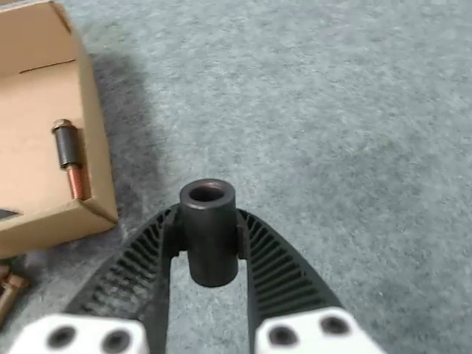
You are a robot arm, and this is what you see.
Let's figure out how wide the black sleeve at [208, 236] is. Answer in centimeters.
2.0 cm
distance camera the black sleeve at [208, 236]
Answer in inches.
Looks like 4.8 in.
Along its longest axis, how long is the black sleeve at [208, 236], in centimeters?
Looks like 4.3 cm.
